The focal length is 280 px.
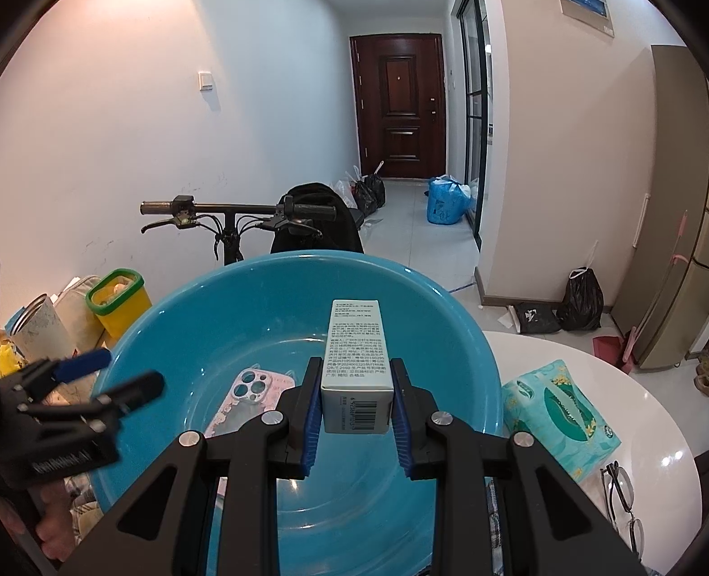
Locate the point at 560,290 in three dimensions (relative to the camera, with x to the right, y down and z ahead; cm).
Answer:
(117.8, 0.4, 126.5)

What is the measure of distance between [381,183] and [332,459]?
2727 millimetres

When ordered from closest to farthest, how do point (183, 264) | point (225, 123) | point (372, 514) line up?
point (372, 514)
point (183, 264)
point (225, 123)

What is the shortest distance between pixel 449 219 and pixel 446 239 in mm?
312

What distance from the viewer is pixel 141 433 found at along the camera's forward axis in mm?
169

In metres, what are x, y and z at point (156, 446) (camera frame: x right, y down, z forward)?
(-0.183, 0.145, 0.176)

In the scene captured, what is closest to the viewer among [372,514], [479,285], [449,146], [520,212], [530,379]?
[372,514]

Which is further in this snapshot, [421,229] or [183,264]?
[421,229]

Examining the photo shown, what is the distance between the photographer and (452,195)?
2.181 meters

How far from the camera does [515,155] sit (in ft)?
3.166

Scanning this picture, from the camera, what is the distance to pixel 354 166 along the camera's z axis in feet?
10.068

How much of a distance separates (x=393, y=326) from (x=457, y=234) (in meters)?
2.129

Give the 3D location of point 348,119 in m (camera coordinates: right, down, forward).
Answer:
(-0.070, -1.962, 2.809)

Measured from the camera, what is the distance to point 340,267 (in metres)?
0.305

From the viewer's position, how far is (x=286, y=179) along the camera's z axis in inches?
65.58

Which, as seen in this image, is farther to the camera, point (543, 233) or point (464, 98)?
point (464, 98)

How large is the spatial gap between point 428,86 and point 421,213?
6.222 ft

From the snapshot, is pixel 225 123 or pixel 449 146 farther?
pixel 449 146

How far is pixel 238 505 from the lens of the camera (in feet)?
0.138

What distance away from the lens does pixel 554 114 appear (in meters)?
0.787

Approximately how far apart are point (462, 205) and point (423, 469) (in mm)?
2485

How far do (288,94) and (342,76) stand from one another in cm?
149.9

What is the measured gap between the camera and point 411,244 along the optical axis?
2.074 meters
